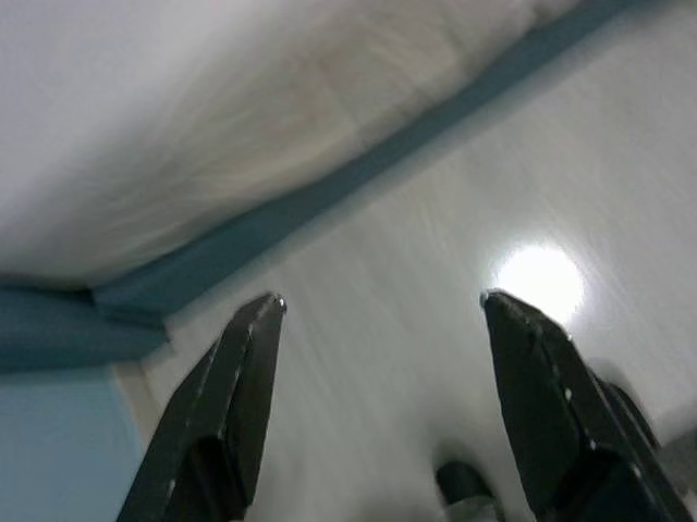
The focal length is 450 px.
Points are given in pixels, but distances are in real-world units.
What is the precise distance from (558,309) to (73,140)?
669 millimetres

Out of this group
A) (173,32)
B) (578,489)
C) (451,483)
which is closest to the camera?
(578,489)

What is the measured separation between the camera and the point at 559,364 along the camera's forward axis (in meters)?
0.079

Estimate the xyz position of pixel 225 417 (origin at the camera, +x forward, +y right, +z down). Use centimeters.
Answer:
(7.0, -2.1, 2.5)

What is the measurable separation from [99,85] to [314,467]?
1.964 ft

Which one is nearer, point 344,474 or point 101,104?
point 101,104

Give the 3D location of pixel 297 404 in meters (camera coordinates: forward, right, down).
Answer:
(0.735, -0.096, 0.237)

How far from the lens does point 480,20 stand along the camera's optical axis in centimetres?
50.3

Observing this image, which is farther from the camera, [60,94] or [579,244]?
[579,244]

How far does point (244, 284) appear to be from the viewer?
80.2 cm

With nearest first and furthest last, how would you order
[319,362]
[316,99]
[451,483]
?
[316,99] < [451,483] < [319,362]

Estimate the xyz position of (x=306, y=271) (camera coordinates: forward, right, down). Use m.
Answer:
(0.781, -0.086, 0.020)

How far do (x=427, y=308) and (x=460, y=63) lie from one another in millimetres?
366

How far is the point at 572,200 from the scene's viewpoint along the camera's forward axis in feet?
2.373

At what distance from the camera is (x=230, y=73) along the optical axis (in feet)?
1.354

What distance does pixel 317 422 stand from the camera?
0.723 meters

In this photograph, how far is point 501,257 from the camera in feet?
2.371

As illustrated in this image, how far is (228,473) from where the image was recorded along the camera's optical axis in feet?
0.237

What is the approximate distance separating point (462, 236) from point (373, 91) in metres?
0.315

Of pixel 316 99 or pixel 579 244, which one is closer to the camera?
pixel 316 99

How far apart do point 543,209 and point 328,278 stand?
1.223ft

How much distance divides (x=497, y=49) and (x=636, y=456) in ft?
1.980

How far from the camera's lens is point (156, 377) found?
802 millimetres
